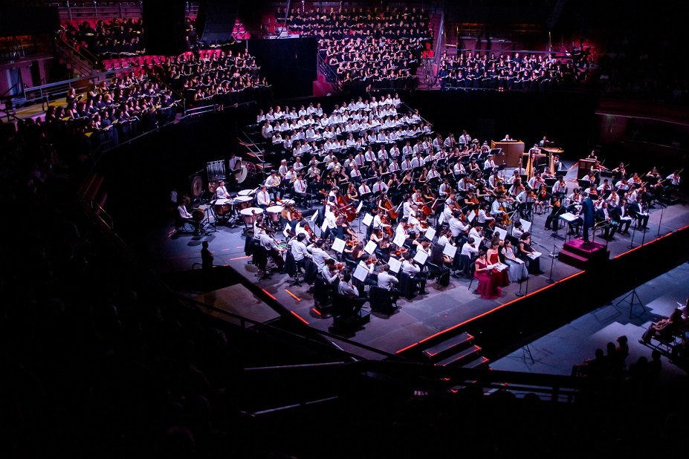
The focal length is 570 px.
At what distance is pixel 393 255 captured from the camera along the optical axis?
12446 mm

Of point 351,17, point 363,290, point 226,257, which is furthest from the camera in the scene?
point 351,17

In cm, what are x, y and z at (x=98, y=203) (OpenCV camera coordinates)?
(-560, -60, 1320)

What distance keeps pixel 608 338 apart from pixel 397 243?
17.1 ft

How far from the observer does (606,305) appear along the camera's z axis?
573 inches

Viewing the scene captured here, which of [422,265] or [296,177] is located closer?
[422,265]

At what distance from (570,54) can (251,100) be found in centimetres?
1559

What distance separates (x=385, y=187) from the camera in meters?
16.8

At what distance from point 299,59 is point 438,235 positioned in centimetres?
1480

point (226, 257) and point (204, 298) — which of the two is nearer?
point (204, 298)

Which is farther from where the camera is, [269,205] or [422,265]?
[269,205]

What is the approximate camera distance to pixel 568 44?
89.9 ft

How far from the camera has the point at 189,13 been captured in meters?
24.4

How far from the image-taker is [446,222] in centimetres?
1436

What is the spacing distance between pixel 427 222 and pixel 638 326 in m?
5.76

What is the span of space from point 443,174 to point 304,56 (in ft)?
34.3

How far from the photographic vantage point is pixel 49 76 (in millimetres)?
19354

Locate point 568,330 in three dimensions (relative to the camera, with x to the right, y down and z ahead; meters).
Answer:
(5.20, 2.36, 13.35)

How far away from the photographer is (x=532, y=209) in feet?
59.2

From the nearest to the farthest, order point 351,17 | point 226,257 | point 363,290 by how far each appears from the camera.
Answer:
1. point 363,290
2. point 226,257
3. point 351,17

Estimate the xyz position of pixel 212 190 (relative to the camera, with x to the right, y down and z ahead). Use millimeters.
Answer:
(-4065, -1208, 17824)

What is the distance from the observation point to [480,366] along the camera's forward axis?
1060 cm

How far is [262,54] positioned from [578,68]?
14.0 metres
